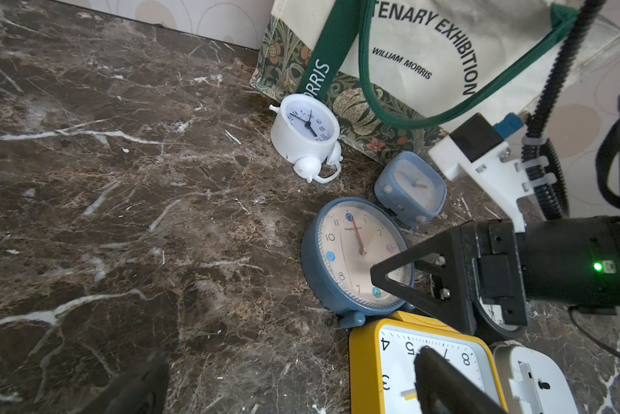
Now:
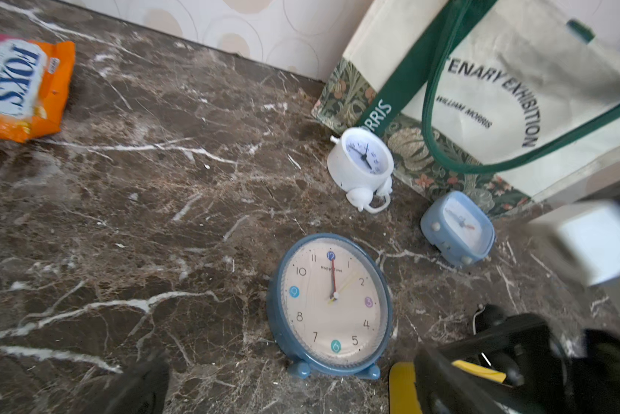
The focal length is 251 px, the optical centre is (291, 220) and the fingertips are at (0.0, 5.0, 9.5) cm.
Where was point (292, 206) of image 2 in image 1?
[232, 184]
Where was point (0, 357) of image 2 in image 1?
out of view
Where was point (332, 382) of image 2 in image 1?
[285, 365]
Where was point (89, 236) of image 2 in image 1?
out of view
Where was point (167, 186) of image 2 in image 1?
[74, 177]
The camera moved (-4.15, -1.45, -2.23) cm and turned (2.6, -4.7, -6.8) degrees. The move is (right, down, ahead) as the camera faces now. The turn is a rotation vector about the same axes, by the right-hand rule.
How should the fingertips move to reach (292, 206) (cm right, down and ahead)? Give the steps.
In image 1: (232, 184)
Lens distortion: small
With the camera's turn undone = (232, 184) rotated by (-2.6, 4.7, 6.8) degrees = (257, 191)
Disparity in x = 257 - 292 = -35 px
Pixels from centre = 257 - 291 = -34 px
Depth = (focal length * move right - pixels from centre * move ahead) / disparity = (251 * (-4.15) - (-34) * (-2.23)) / (-35) = (-1041.65 - 75.82) / (-35) = -1117.47 / (-35) = 31.9 cm
Right of the camera = (x - centre x) * depth / focal length = (292 - 291) * 31.9 / 251 = 0.1 cm
Down from the camera = (y - centre y) * depth / focal length = (206 - 220) * 31.9 / 251 = -1.8 cm
Offset = (right, down, depth) - fingertips = (0.1, -1.8, 31.9) - (0.0, 5.0, 9.5) = (0.1, -6.8, 22.4) cm
Would closing now pinch that exact spot? no
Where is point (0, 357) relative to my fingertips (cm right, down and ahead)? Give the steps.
In image 1: out of view, so can't triangulate
Estimated depth: about 17.2 cm
Right of the camera: about -20.0 cm
Down from the camera: about 8.8 cm
Offset = (right, down, depth) - fingertips = (-20.0, 8.8, 17.2) - (0.0, 5.0, 9.5) = (-20.0, 3.8, 7.7) cm
Would closing now pinch that exact spot? no
